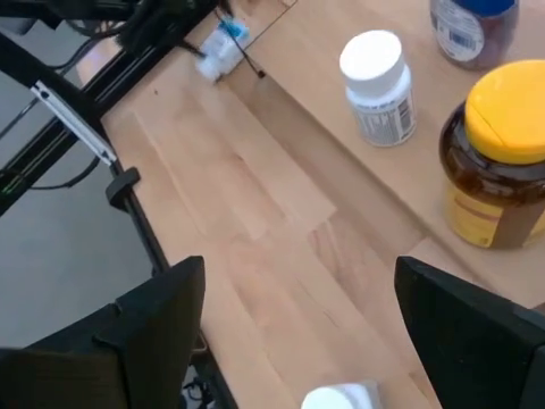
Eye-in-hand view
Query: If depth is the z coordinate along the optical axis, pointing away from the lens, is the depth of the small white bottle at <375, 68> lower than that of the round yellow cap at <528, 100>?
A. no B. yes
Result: A. no
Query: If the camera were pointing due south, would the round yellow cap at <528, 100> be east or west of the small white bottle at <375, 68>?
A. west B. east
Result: A. west
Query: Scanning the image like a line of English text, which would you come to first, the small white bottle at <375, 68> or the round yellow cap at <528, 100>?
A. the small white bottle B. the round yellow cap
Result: A. the small white bottle
